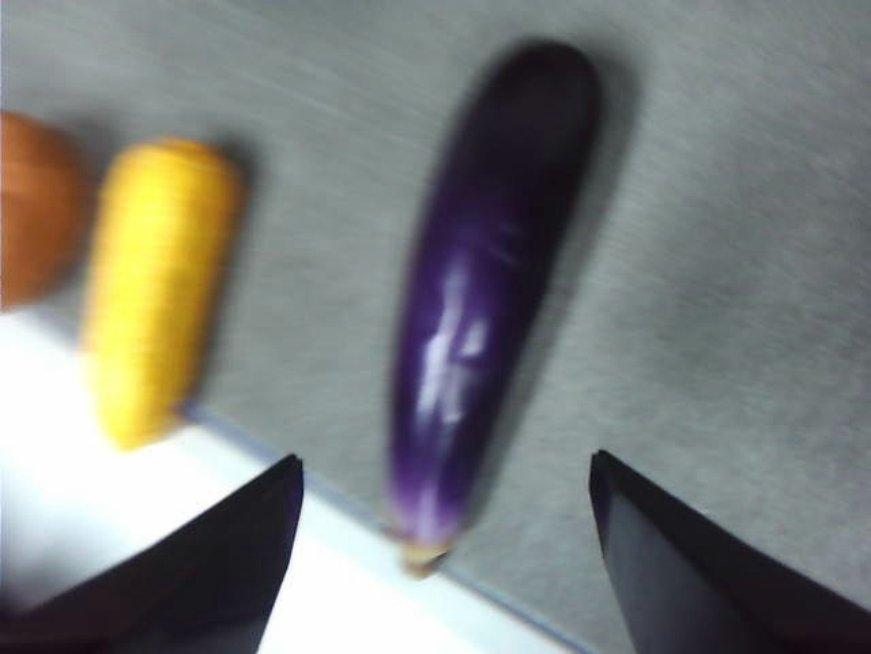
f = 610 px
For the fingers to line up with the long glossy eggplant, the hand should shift 1 centimeter to the right.
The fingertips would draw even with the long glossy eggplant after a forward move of 9 centimeters.
